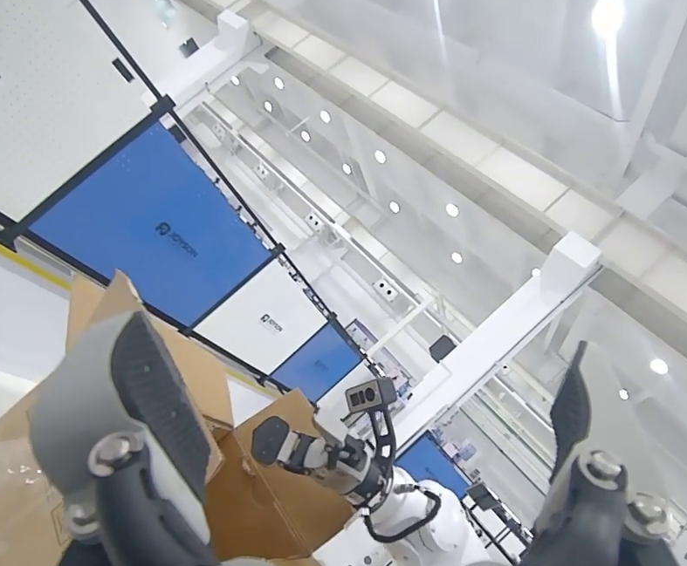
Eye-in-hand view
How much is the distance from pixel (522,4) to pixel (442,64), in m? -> 1.500 metres
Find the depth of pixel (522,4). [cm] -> 491.9 centimetres
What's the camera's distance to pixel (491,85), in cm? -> 594.2 centimetres
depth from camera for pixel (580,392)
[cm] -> 9.6 centimetres
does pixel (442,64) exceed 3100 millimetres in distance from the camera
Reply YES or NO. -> YES
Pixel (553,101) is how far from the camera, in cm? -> 540.0 centimetres
